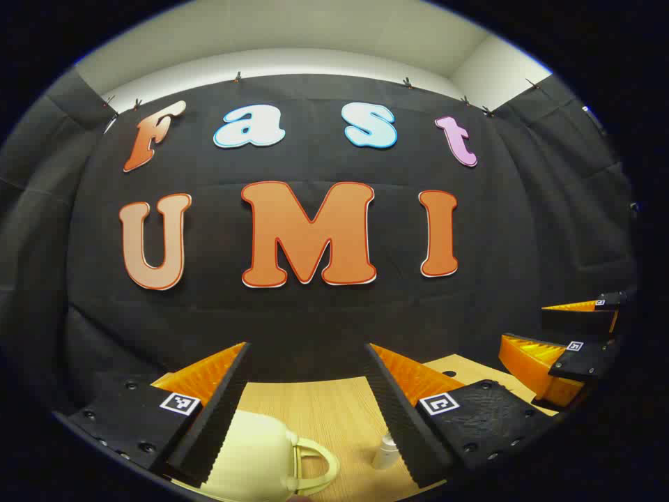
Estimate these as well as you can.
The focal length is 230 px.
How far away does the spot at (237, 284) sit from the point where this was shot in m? 0.574 meters
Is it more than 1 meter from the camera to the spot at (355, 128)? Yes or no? no
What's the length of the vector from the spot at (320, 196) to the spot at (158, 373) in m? 0.921 meters
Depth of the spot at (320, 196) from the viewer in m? 0.596 meters
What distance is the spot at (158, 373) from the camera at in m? 0.512 meters
